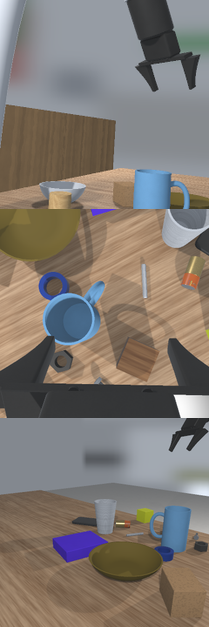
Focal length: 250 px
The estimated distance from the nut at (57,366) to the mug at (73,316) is 8.6 centimetres.
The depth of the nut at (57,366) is 41.8 centimetres.
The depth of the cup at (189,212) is 39.6 centimetres.
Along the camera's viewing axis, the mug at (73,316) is 43.0 centimetres out.
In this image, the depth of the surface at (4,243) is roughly 42.6 centimetres.
